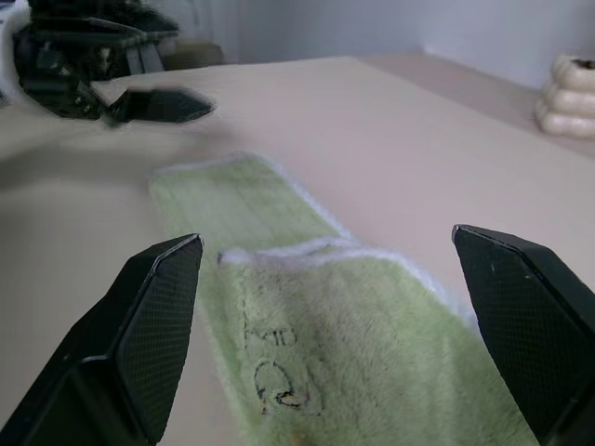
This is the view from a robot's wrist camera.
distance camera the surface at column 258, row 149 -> 367 mm
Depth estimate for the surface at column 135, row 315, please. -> 62 mm
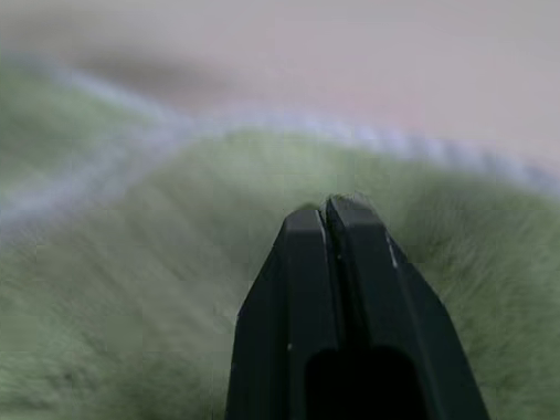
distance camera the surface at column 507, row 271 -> 83 mm
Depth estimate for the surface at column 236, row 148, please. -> 118 mm
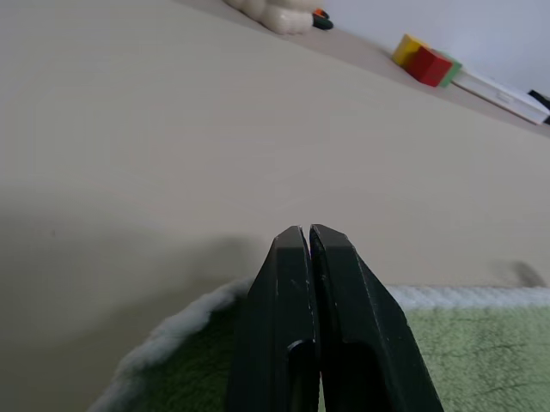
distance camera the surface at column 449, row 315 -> 115 mm
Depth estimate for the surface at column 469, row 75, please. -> 581 mm
